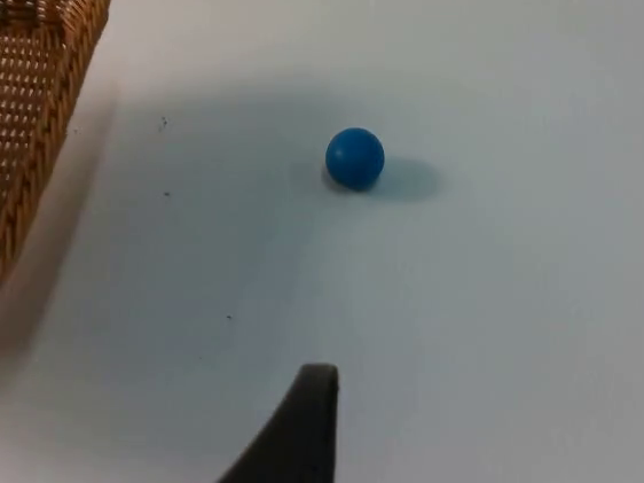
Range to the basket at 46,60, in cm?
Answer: It's roughly 50.7 centimeters from the lens.
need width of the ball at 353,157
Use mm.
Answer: Around 41 millimeters, I'd say.
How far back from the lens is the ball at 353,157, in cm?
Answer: That's 46.6 centimeters.
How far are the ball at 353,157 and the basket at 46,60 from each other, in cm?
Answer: The distance is about 23.7 centimeters.
